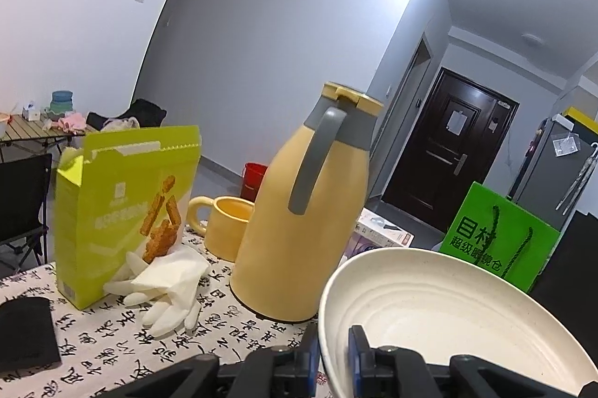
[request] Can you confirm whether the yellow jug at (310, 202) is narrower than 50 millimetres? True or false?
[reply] False.
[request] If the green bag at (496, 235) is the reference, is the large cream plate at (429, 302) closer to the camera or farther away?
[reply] Closer.
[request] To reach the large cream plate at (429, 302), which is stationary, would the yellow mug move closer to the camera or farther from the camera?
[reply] Closer.
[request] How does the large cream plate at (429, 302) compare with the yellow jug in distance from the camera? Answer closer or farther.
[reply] Closer.
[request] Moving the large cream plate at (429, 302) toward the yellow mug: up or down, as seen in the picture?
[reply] Up.
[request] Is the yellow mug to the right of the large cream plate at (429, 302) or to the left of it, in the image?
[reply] Left.
